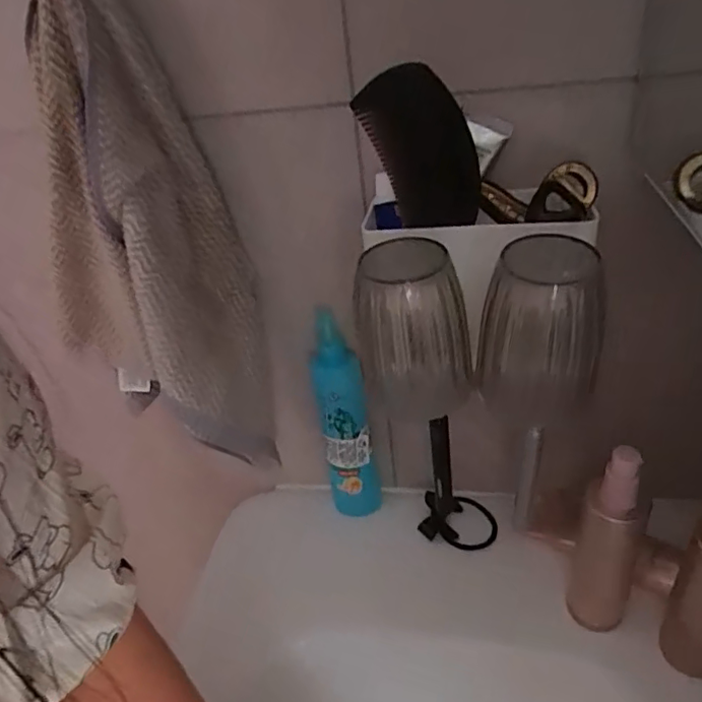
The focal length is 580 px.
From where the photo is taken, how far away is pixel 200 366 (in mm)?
428

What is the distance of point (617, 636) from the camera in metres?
0.42

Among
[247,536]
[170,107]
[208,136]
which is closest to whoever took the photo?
[170,107]

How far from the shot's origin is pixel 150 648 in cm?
30.4

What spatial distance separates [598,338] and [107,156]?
0.31 metres

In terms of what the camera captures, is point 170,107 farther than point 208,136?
No

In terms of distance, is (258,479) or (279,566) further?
(258,479)

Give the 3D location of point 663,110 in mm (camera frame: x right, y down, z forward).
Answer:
(198, -152, 365)

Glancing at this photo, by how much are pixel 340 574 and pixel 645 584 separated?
0.25 metres

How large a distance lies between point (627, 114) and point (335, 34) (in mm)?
191

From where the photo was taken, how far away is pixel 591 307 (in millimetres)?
321

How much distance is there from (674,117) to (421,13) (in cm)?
20.0

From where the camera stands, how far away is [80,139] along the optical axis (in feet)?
1.18

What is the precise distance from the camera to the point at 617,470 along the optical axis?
1.173 feet

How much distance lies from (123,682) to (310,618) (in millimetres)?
206

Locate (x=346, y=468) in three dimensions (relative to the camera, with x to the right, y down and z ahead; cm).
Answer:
(-0.4, 10.7, 51.6)

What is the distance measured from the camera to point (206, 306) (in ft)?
1.41

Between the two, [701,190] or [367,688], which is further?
[367,688]

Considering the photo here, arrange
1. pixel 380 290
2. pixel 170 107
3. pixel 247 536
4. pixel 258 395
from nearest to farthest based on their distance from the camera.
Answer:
pixel 380 290 → pixel 170 107 → pixel 258 395 → pixel 247 536

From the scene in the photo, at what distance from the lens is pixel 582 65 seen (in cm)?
36.3

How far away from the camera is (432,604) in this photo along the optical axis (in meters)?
0.47

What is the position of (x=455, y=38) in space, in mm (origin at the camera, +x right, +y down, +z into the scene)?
(50, -148, 279)

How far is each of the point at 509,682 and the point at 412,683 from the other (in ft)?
0.24
